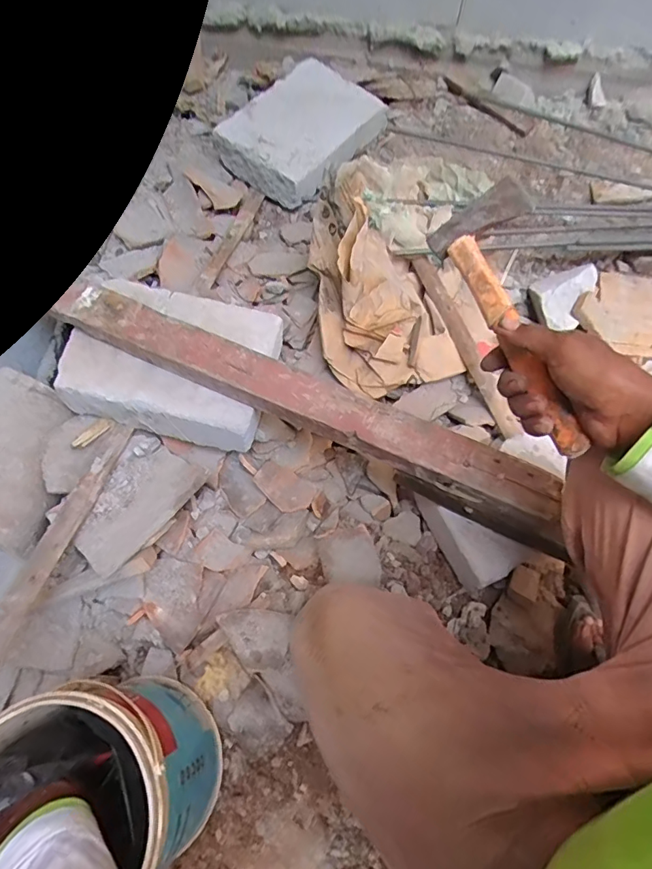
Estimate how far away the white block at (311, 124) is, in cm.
99.4
